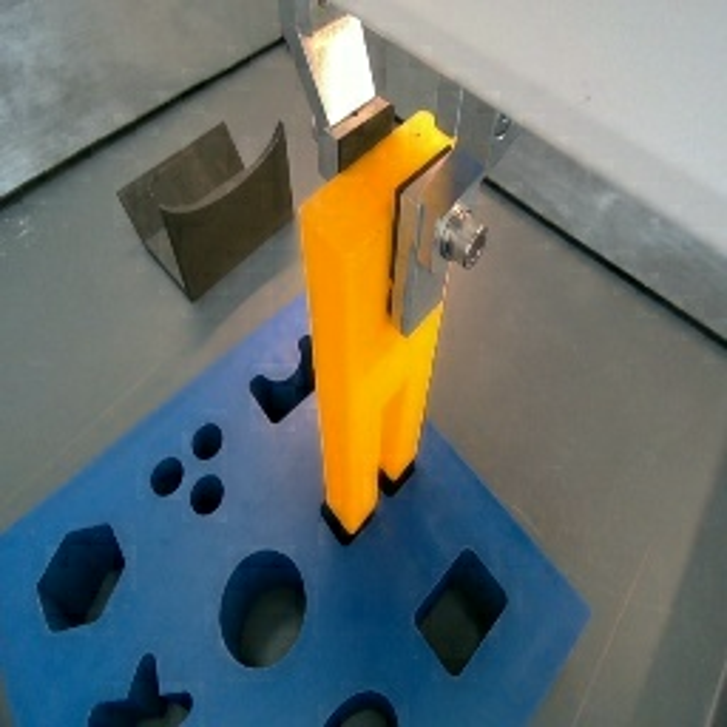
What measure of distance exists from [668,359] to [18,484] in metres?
0.493

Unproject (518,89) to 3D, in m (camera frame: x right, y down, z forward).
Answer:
(0.027, -0.034, 0.072)

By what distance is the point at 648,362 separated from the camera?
0.350m

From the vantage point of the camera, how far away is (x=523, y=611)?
0.219 m

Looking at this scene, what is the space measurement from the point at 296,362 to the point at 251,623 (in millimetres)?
122

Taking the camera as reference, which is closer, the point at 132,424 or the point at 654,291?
the point at 132,424

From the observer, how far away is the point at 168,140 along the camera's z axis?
500 millimetres

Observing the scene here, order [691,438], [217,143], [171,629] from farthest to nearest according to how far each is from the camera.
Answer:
[217,143] > [691,438] > [171,629]

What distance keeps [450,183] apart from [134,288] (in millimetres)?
362

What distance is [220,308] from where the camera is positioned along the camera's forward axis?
382mm

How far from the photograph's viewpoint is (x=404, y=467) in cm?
24.5

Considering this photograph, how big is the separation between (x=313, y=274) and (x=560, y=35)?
0.078m

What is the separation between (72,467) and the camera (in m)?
0.314

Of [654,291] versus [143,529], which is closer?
[143,529]

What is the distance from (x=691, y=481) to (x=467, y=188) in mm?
298

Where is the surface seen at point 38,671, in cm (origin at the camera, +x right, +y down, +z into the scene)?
(-15.0, 10.8, 20.9)

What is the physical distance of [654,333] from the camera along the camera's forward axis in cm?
36.4

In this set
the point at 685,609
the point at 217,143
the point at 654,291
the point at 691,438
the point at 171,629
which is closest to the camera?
the point at 171,629

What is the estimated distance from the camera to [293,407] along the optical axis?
0.998ft

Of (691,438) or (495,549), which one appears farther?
(691,438)

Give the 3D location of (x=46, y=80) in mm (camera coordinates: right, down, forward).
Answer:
(-324, -225, 463)

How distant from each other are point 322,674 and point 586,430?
0.755 feet

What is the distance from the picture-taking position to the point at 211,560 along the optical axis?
0.762 ft
